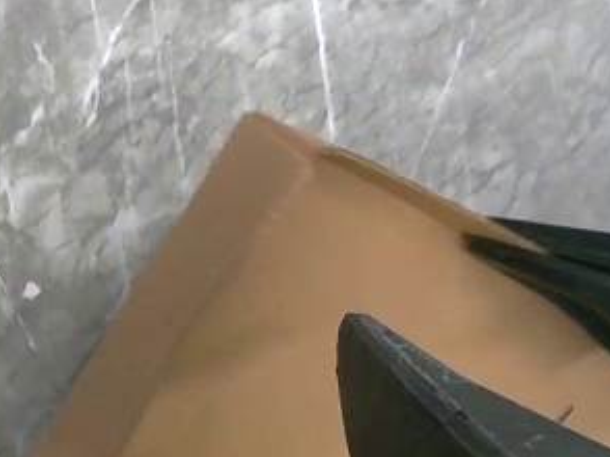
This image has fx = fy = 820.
Input: Give me the range from the camera to the spot at pixel (517, 127). Give it in mm.
Output: 426
Input: depth of the spot at pixel (306, 341)
Give it in mm.
Output: 250
Input: What distance is the spot at pixel (428, 150) from the camera at, in mm?
Output: 391
Input: what depth is the spot at pixel (548, 327) at
Give it in mm.
Output: 289
Input: Which one is closer up, the spot at pixel (108, 210) or the spot at pixel (413, 44)?
Output: spot at pixel (108, 210)
Input: At what distance from the camera does the spot at pixel (581, 175) appear, in mm?
Output: 445
Input: If I drew a straight line from the spot at pixel (306, 341) to the spot at pixel (413, 44), how long would it be, in mm?
Output: 197
